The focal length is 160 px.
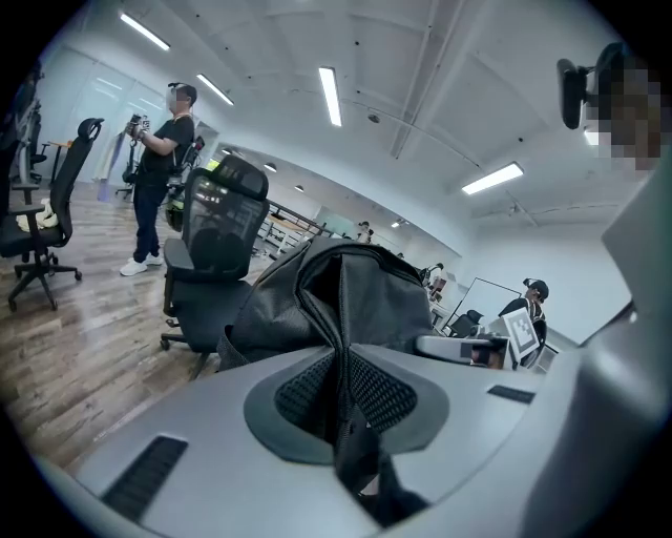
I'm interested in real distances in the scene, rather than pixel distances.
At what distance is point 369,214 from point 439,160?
2557 millimetres

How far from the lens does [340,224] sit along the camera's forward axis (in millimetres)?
4998

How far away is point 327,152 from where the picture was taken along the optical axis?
11.059ft

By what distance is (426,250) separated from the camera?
15.033 ft

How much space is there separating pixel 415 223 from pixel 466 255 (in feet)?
5.419

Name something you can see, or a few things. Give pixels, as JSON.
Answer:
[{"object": "person", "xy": [158, 178]}]

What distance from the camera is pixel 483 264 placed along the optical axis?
2942 mm

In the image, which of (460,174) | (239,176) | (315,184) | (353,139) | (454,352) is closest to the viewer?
(454,352)

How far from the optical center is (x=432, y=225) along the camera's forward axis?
3426 millimetres

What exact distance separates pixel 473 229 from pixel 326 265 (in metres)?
4.747

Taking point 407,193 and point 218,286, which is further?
point 407,193

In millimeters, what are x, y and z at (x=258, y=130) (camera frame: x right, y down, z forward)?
(-2244, -3881, 3372)

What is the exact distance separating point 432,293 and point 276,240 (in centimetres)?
406.4

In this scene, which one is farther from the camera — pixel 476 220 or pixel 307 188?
pixel 307 188

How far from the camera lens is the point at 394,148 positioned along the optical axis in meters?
2.930

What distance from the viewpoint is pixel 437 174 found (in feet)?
9.871

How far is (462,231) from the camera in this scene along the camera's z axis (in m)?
3.323

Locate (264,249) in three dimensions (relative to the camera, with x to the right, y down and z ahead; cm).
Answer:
(-160.3, -39.7, 323.3)
